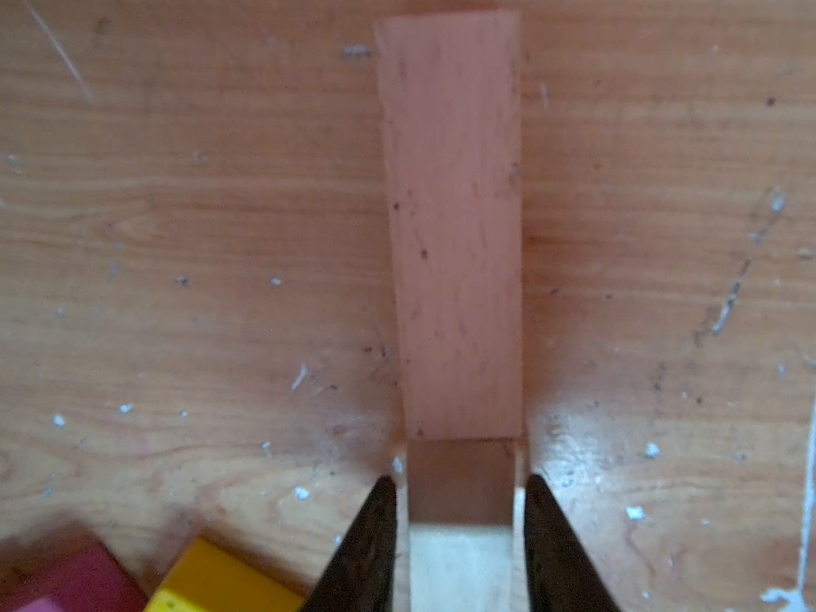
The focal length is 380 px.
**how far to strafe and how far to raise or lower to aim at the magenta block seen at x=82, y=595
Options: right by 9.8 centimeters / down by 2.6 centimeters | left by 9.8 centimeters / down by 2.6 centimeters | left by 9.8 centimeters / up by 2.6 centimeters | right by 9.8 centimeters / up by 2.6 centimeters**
left by 9.8 centimeters / down by 2.6 centimeters

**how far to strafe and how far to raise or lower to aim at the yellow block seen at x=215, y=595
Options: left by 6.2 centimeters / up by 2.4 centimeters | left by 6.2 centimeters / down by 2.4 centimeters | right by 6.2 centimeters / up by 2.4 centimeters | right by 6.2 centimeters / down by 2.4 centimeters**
left by 6.2 centimeters / down by 2.4 centimeters

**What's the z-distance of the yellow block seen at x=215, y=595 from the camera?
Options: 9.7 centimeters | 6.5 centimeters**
9.7 centimeters

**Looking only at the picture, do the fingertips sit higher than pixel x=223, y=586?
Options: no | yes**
yes

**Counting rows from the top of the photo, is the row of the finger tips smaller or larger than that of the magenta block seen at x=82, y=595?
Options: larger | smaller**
smaller

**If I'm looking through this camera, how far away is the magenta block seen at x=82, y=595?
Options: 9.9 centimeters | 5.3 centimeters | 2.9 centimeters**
9.9 centimeters

